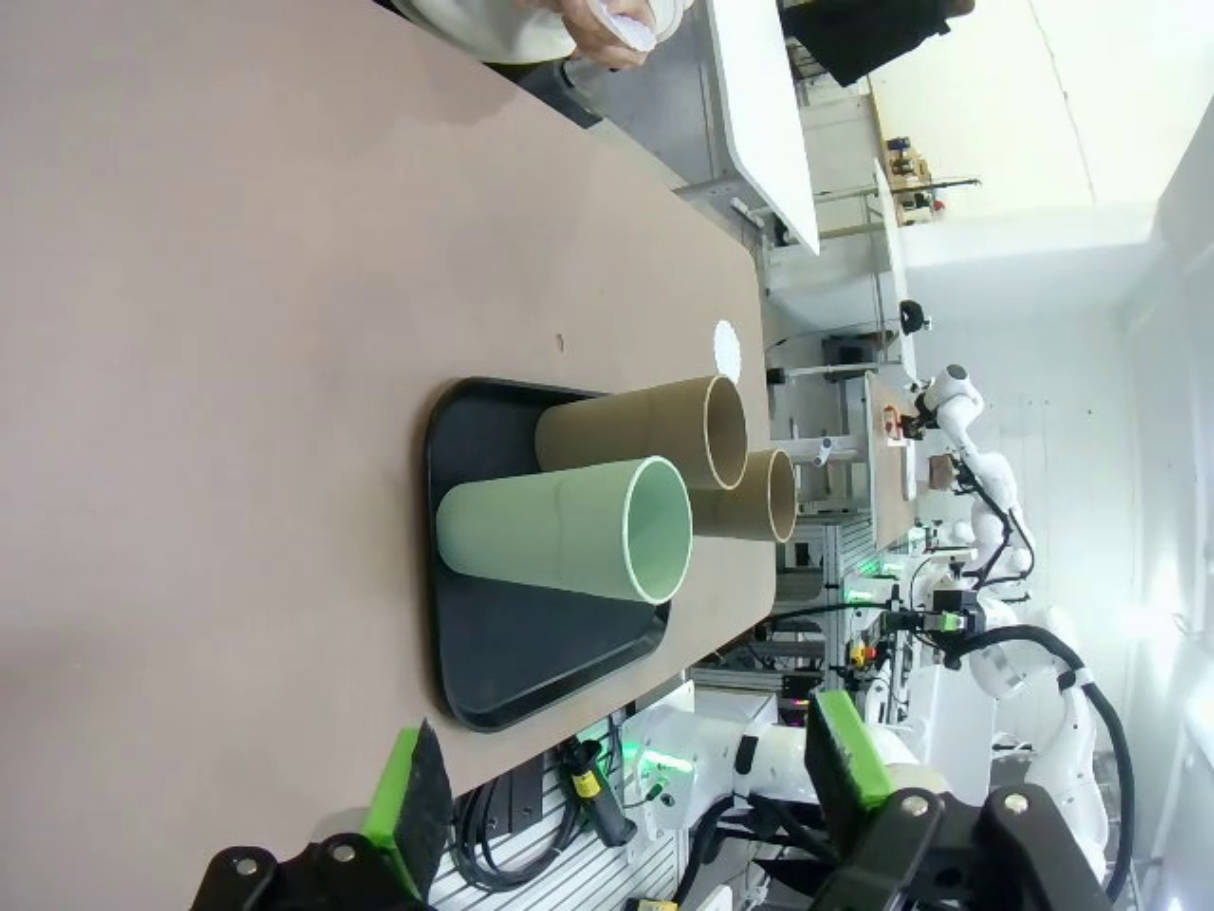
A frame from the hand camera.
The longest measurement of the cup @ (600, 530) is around 0.171m.
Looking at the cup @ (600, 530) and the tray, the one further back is the tray.
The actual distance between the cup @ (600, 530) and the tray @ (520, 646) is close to 0.202m.
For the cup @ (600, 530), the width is 0.071m.
